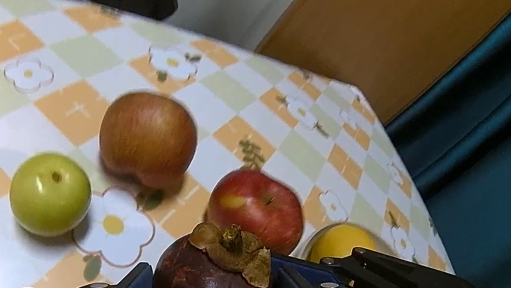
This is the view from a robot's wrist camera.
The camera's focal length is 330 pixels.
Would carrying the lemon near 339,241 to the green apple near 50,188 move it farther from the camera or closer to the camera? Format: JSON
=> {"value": "closer"}
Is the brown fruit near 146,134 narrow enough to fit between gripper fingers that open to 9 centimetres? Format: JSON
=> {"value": true}
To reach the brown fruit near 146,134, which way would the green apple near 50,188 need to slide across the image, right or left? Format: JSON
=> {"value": "right"}
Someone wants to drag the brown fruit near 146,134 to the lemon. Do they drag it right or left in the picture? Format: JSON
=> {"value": "right"}
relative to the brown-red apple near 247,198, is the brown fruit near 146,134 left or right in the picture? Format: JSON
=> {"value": "left"}
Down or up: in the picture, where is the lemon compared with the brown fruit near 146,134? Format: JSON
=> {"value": "down"}
